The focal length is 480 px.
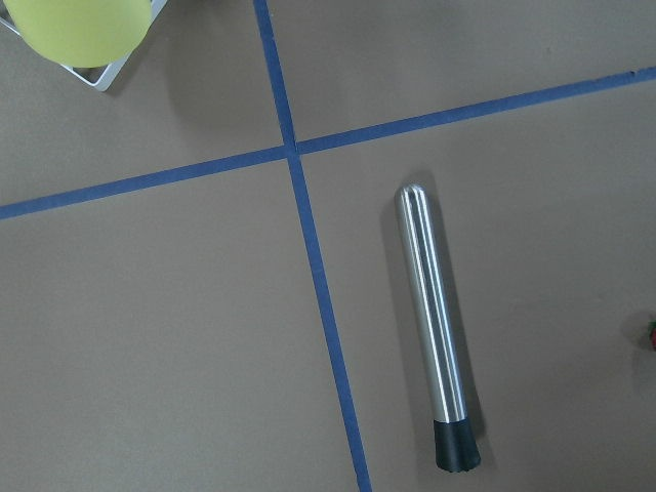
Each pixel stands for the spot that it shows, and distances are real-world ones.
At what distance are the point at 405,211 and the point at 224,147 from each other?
0.468 feet

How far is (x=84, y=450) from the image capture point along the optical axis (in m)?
0.361

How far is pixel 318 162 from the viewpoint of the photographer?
1.177 ft

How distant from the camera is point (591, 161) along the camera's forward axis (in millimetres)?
361

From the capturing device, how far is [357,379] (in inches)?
14.27

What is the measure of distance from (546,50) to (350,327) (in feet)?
0.841

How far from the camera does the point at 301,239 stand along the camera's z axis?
14.16 inches

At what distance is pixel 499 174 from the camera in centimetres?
36.0

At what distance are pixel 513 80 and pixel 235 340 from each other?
0.287 meters

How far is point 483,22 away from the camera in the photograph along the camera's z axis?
14.08 inches

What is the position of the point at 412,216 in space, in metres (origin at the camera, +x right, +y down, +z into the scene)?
(0.061, -0.023, 0.346)

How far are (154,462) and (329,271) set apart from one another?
198 mm

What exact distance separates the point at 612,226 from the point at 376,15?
0.239 m

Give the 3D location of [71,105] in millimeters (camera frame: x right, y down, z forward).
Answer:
(-192, -107, 355)

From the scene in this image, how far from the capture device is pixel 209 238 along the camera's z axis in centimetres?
35.9

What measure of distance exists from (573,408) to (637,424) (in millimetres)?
52

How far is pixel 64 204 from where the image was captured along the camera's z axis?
1.171ft

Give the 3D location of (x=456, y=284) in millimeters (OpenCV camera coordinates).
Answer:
(97, 27, 362)
